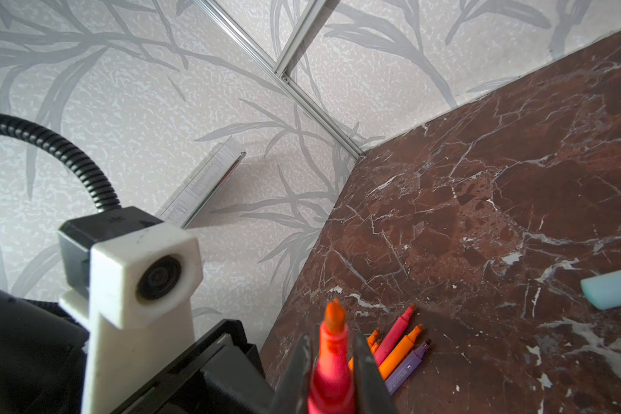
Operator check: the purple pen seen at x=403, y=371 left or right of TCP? I'd say right.
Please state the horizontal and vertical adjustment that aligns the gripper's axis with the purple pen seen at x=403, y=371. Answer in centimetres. Move the gripper 10.1 cm right and 23.8 cm down.
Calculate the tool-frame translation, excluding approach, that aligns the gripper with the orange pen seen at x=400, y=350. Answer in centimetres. To line the gripper up with the orange pen seen at x=400, y=350 in its own frame, it should move 10.3 cm right and 23.2 cm down.
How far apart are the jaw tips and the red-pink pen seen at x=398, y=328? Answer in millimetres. Close to 309 mm.
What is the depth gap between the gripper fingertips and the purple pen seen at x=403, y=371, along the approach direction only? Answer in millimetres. 129 mm more.
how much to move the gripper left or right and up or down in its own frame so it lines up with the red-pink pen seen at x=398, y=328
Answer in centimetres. Go 10.7 cm right and 22.6 cm down.
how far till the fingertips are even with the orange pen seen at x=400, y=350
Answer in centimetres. Estimated 15.3 cm.
